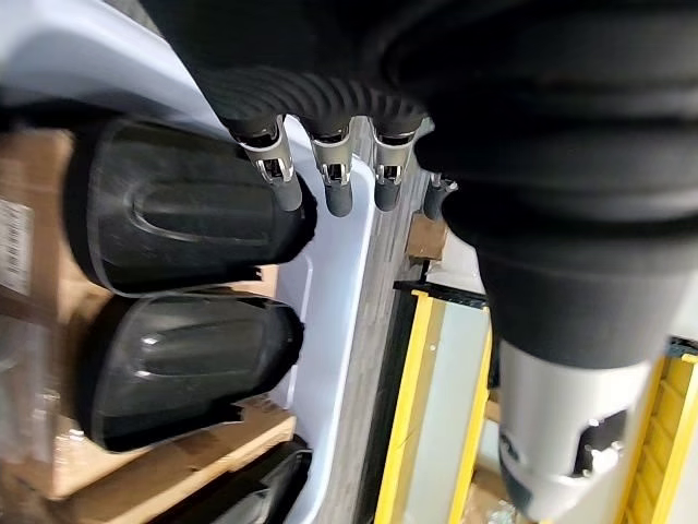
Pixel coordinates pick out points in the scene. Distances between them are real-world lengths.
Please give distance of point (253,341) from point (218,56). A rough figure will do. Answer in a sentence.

Measured in 3D, the distance from point (253,341) to point (218,56) is 40 centimeters.

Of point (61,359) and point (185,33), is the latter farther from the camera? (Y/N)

N.

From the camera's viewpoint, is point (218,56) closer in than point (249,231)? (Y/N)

Y.

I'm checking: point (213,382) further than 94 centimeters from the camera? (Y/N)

N.

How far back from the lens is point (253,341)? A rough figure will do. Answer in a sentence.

The scene depth at point (253,341) is 44 centimeters.

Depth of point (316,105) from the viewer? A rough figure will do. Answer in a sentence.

The distance between the lens and point (316,105) is 9 centimeters.

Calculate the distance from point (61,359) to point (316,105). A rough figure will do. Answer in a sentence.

Point (61,359) and point (316,105) are 31 centimeters apart.

